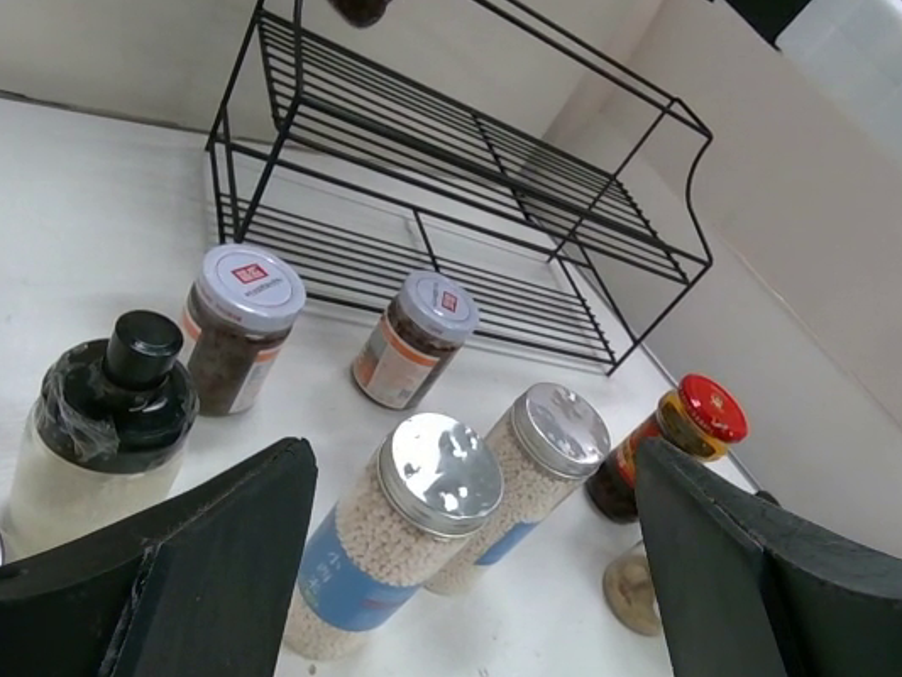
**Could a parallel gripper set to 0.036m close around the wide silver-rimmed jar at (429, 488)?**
No.

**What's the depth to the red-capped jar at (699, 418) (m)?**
0.498

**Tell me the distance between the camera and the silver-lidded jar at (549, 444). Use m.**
0.341

